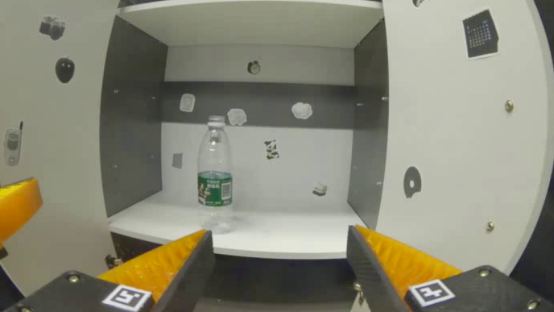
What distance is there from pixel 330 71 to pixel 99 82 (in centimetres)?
52.4

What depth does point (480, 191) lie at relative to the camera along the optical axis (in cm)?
15.7

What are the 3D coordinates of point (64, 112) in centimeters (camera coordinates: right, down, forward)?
(-29.3, -5.5, 25.7)

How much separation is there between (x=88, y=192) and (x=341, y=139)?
563mm

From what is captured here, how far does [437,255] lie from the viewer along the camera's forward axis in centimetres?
20.4

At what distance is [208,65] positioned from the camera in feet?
1.993

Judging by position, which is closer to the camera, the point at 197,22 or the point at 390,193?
the point at 390,193

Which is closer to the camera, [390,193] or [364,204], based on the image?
[390,193]

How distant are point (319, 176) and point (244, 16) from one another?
1.490 feet

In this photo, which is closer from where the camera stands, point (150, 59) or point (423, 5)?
point (423, 5)

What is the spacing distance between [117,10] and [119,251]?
523 millimetres

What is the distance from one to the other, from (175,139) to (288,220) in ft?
1.197

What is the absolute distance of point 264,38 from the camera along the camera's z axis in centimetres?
55.2

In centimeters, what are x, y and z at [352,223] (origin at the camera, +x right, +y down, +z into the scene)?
(15.2, 15.9, 49.2)

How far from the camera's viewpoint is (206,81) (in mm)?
613

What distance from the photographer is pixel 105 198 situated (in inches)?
15.52

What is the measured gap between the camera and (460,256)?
0.166m

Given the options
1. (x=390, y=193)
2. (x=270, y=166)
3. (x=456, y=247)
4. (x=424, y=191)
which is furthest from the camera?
(x=270, y=166)

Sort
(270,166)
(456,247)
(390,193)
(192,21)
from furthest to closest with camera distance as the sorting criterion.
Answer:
(270,166), (192,21), (390,193), (456,247)

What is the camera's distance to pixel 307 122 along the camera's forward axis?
62.3 centimetres

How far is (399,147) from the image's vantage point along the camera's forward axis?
321mm

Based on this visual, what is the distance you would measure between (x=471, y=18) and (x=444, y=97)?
9.4 cm

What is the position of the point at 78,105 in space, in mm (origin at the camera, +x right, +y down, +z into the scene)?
(-293, -73, 288)
